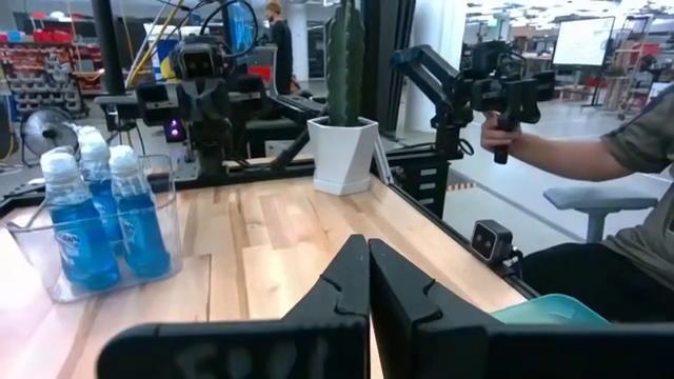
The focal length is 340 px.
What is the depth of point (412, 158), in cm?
88.0
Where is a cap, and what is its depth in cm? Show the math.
Position in the image: (124, 166)
Edges: (124, 145), (124, 175)
Size in pixels = 175 − 145 = 30 px
Real size ≈ 3.5 cm
Depth = focal length × real size / size in pixels = 340 × 3.5 / 30 = 39.7 cm
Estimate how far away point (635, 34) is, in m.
3.524
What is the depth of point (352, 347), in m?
0.036
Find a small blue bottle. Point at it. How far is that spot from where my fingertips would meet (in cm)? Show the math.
Where the fingertips would meet: pixel (371, 252), depth ≈ 11.0 cm
Small blue bottle: pixel (149, 258), depth ≈ 41.8 cm
Ahead = object depth − fingertip depth = 41.8 − 11.0 = 30.8 cm
Right of the fingertips ≈ -24.6 cm
Down from the fingertips ≈ 6.1 cm
Straight-line distance = √(ahead² + right² + down²) = √(30.8² + (-24.6)² + 6.1²) = 39.9 cm
